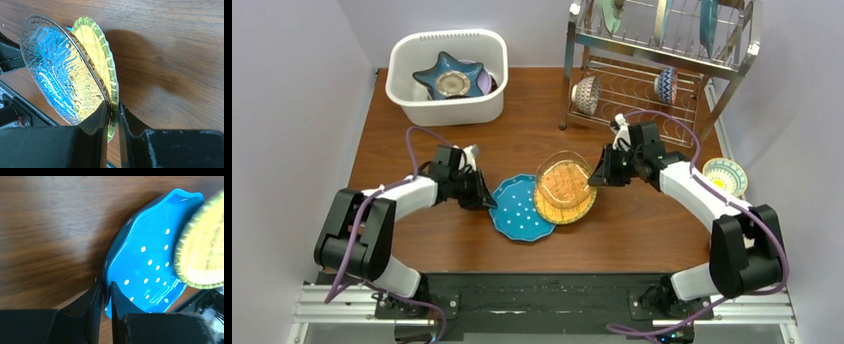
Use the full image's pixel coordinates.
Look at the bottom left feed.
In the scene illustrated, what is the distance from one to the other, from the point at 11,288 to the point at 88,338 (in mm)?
78

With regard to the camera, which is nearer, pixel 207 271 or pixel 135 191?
pixel 135 191

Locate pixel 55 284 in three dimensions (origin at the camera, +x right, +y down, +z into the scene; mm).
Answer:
(-54, 21, 125)

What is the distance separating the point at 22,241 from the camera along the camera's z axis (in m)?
0.097

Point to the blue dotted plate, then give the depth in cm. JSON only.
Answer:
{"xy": [150, 263], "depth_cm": 18.4}

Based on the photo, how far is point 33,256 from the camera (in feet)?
0.344

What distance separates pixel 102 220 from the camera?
126 millimetres

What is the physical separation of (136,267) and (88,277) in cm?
6.3

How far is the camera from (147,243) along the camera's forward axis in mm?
165

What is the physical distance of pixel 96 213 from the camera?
120 mm

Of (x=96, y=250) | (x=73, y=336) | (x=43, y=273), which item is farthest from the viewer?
(x=96, y=250)

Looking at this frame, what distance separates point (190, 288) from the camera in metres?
0.351

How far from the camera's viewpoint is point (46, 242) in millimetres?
106

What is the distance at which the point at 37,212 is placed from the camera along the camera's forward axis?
9.5cm

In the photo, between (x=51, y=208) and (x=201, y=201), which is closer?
(x=51, y=208)

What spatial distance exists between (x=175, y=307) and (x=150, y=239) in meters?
0.256

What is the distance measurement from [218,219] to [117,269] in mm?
150

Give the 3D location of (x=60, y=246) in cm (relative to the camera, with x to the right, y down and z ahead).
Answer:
(-4.5, -1.2, 11.4)
